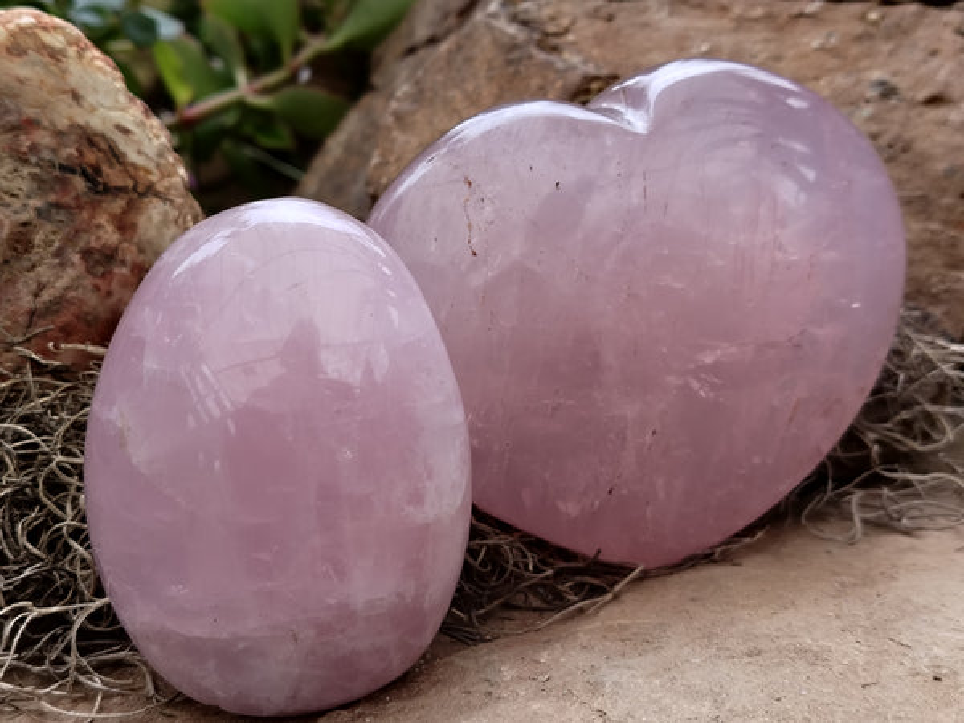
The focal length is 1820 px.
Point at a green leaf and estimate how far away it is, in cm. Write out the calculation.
Location: (309, 110)
Edge pixels: (270, 102), (341, 118)
Size in pixels = sqrt((341 - 270)^2 + (118 - 102)^2) = 73 px
True size ≈ 2.2 cm
Depth = focal length * true size / size in pixels = 1820 * 2.2 / 73 = 54.8 cm
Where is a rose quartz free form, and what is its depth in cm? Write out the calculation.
Location: (654, 301)
Edge pixels: (476, 460), (847, 122)
Size in pixels = sqrt((847 - 476)^2 + (460 - 122)^2) = 502 px
True size ≈ 9.8 cm
Depth = focal length * true size / size in pixels = 1820 * 9.8 / 502 = 35.5 cm
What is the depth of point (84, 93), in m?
0.378
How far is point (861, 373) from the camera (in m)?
0.360
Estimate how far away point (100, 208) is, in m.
0.380
